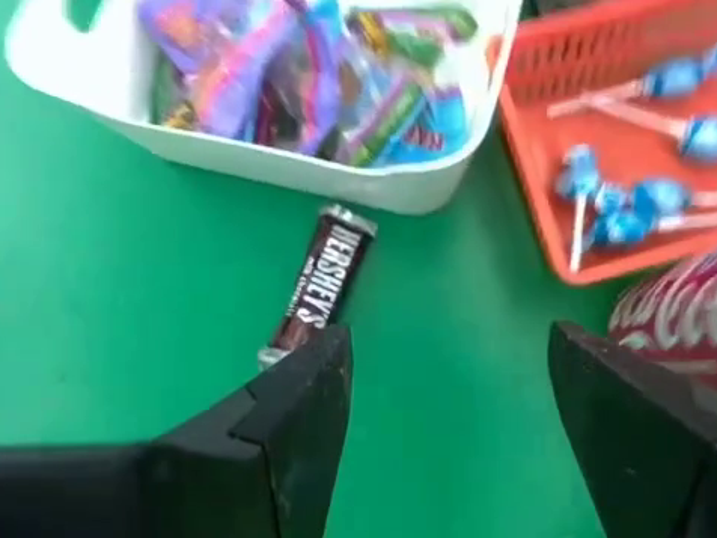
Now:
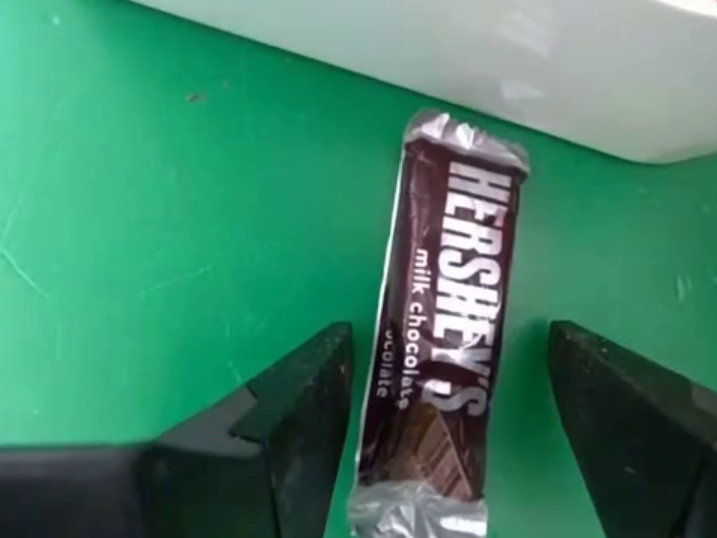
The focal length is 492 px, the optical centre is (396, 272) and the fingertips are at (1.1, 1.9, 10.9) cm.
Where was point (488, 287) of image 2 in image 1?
[339, 279]
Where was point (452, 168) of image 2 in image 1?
[334, 227]
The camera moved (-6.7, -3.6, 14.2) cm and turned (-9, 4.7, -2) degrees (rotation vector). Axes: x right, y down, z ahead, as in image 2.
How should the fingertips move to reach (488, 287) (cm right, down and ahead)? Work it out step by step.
Match in image 1: (339, 279)
Lens distortion: small
Without the rotation = (339, 279) rotated by (9, -4.7, 2) degrees = (298, 198)
Shift in x = 298 - 488 = -190 px
Pixels from centre = 298 - 396 = -98 px
Depth = (focal length · move right - pixels from centre · move ahead) / shift = (492 · (-6.7) - (-98) · 14.2) / (-190) = (-3296.4 - (-1391.6)) / (-190) = -1904.8 / (-190) = 10.0 cm
Right of the camera = (x - centre x) · depth / focal length = (488 - 396) · 10.0 / 492 = 1.9 cm
Down from the camera = (y - centre y) · depth / focal length = (287 - 272) · 10.0 / 492 = 0.3 cm
From the fingertips = (right, down, depth) - fingertips = (1.9, 0.3, 10.0) - (1.1, 1.9, 10.9) = (0.8, -1.6, -0.9) cm
Between the fingers? maybe
